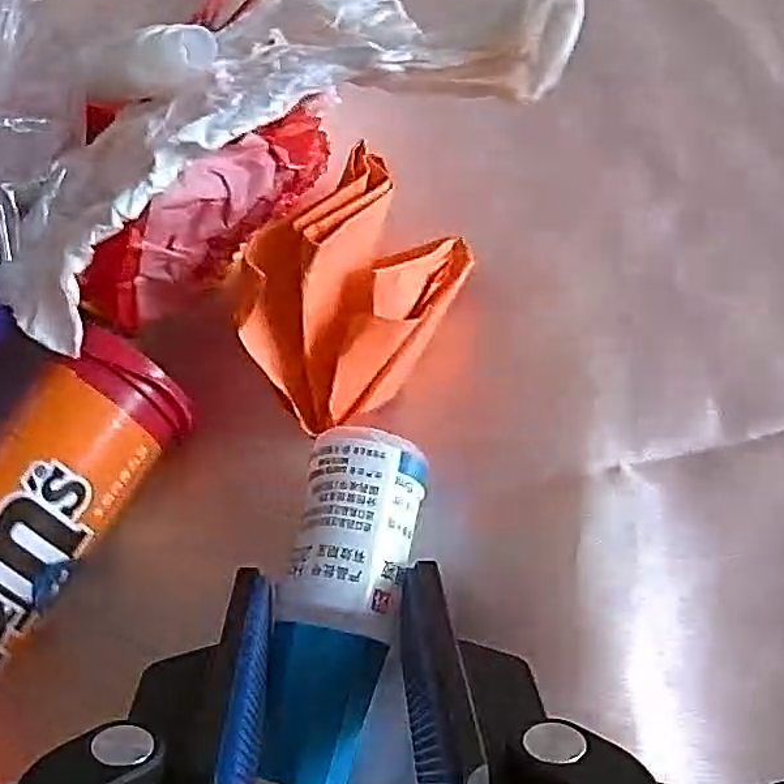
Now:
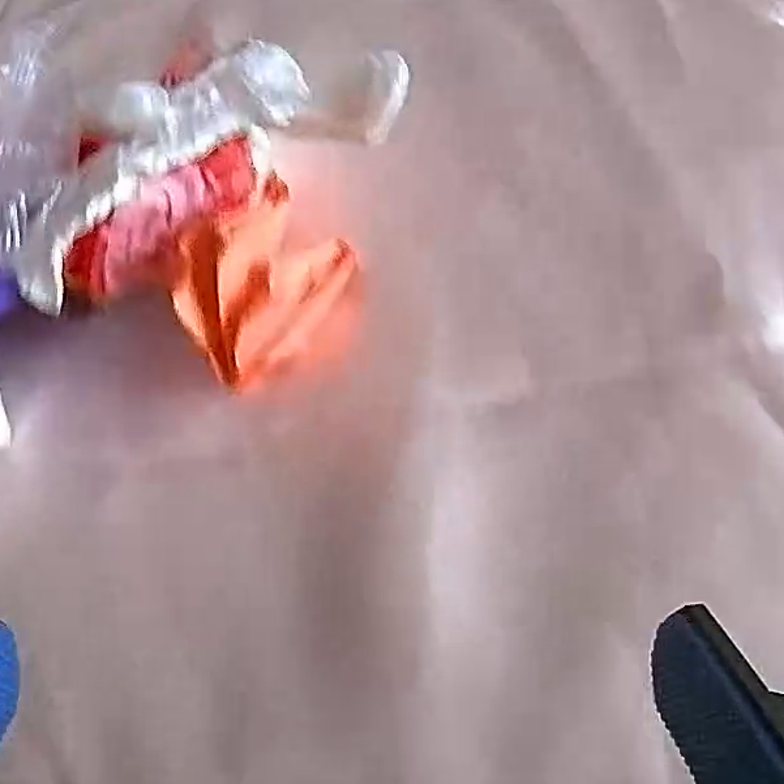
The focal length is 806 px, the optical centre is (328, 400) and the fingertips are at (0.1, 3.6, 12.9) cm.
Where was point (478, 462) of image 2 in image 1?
[672, 547]
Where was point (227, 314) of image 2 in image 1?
[313, 346]
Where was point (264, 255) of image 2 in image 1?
[360, 262]
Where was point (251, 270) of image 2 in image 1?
[345, 284]
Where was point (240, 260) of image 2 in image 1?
[331, 269]
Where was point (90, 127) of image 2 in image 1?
[101, 89]
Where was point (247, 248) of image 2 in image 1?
[339, 253]
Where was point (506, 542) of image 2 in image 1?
[724, 658]
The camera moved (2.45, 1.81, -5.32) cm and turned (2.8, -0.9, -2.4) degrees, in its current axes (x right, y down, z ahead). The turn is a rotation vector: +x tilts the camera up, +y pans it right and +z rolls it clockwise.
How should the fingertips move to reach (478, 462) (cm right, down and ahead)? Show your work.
Same point in image 1: (672, 547)
Lens distortion: too large to triangulate
Depth ~ 17.1 cm
Right of the camera = (x - centre x) * depth / focal length = (478 - 328) * 17.1 / 806 = 3.2 cm
Down from the camera = (y - centre y) * depth / focal length = (462 - 400) * 17.1 / 806 = 1.3 cm
Offset = (right, down, depth) - fingertips = (3.2, 1.3, 17.1) - (0.1, 3.6, 12.9) = (3.1, -2.3, 4.2) cm
Is that point where the fingertips would close? no
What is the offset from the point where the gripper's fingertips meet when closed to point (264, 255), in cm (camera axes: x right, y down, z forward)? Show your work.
Same point in image 1: (360, 262)
Lens distortion: small
Without the rotation = (360, 262) rotated by (-2.8, 0.9, 2.4) degrees = (377, 304)
Disparity in x = 377 - 264 = 113 px
Pixels from centre = 377 - 328 = 49 px
Depth = (focal length * move right - pixels from centre * move ahead) / disparity = (806 * 2.45 - 49 * (-5.32)) / 113 = (1974.7 - (-260.68)) / 113 = 2235.38 / 113 = 19.8 cm
Right of the camera = (x - centre x) * depth / focal length = (264 - 328) * 19.8 / 806 = -1.6 cm
Down from the camera = (y - centre y) * depth / focal length = (255 - 400) * 19.8 / 806 = -3.6 cm
Offset = (right, down, depth) - fingertips = (-1.6, -3.6, 19.8) - (0.1, 3.6, 12.9) = (-1.7, -7.2, 6.9) cm
Is that point where the fingertips would close? no
